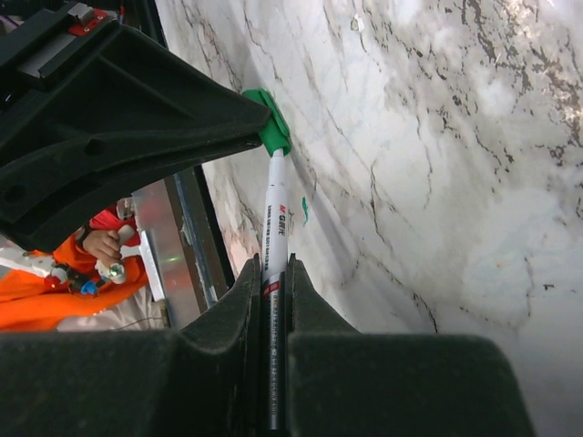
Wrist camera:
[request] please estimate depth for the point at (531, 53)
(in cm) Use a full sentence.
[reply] Along the camera's viewing axis, the point at (531, 53) is 8.1cm out.
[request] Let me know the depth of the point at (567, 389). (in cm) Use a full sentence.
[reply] Along the camera's viewing axis, the point at (567, 389) is 8.9cm out.
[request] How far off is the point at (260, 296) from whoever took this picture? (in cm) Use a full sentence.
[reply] Along the camera's viewing axis, the point at (260, 296) is 9.9cm out.
